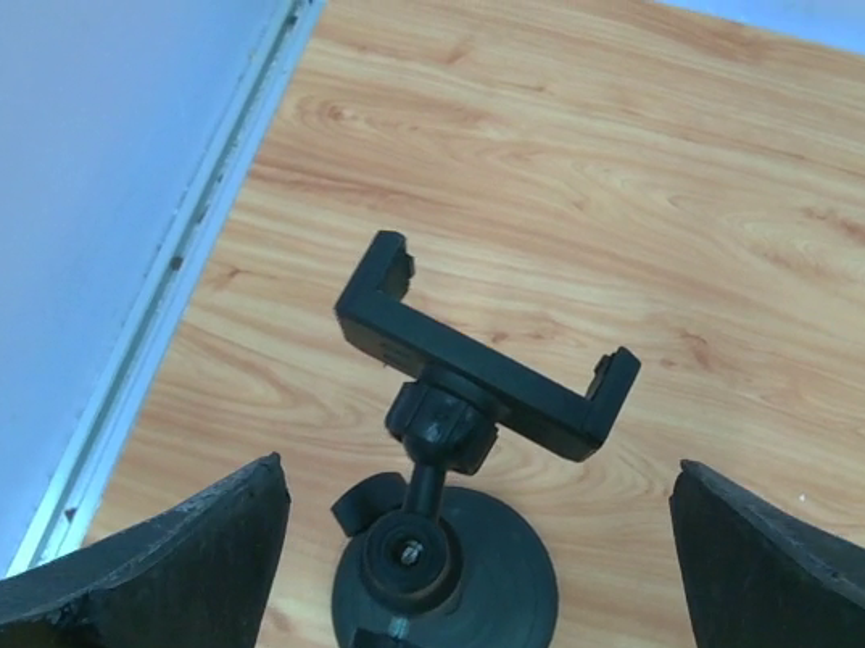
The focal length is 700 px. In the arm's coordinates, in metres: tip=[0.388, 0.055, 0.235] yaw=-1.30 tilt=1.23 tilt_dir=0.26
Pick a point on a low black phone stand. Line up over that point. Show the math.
Low black phone stand: pixel (419, 587)
Spot straight below the gripper: (475, 568)
Gap right in the image ≈ -0.013 m
Gap up in the image ≈ -0.022 m
Image right, in the arm's axes = (cos(yaw), sin(yaw)) = (cos(-1.30), sin(-1.30)) = (0.267, -0.964)
Image up, in the arm's axes = (-sin(yaw), cos(yaw)) = (0.964, 0.267)
Move = gap right · image right + gap up · image up = -0.013 · (0.267, -0.964) + (-0.022) · (0.964, 0.267) = (-0.025, 0.007) m
New position = tip + move = (0.388, 0.055) + (-0.025, 0.007) = (0.363, 0.062) m
Distance to move = √((-0.025)² + 0.007²) = 0.026 m
Lined up before the move (within 0.02 m)? 0.026 ≥ 0.02, so no
